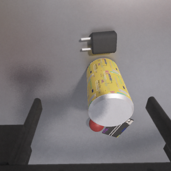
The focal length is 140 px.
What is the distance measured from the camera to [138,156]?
1.638ft

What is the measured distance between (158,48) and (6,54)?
0.30 metres

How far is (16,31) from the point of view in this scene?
0.26 m

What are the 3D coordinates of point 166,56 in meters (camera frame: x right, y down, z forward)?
(0.160, -0.058, 0.289)

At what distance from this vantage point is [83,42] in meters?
0.27

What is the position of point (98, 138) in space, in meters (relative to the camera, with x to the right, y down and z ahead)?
(0.040, 0.163, 0.441)

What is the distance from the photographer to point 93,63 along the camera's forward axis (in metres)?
0.28

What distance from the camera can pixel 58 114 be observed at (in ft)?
1.25

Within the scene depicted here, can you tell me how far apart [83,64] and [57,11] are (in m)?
0.11

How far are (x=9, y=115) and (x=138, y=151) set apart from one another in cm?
42.0

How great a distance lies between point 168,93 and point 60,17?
0.29 metres

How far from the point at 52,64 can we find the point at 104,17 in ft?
0.44

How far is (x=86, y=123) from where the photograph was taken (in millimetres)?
401

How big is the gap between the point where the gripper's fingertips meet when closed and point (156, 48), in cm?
23.2

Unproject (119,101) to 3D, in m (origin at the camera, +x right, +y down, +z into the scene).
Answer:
(0.045, 0.022, 0.194)

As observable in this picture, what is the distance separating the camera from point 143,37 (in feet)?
0.88

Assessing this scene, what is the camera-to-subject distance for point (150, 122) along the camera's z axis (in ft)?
1.31

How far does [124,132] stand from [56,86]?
0.25 metres

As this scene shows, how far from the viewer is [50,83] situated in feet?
1.06
